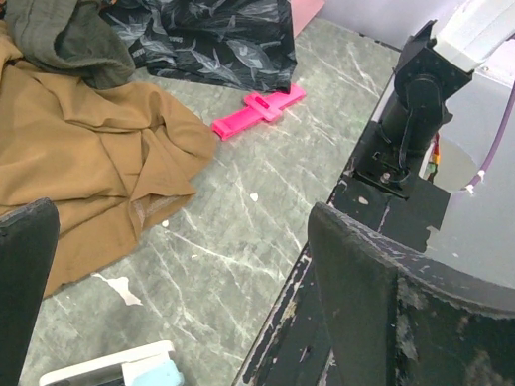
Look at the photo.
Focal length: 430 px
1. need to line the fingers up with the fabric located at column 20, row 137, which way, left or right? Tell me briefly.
Left.
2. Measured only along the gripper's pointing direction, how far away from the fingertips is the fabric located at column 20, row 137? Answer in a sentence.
I'd say 21 cm.
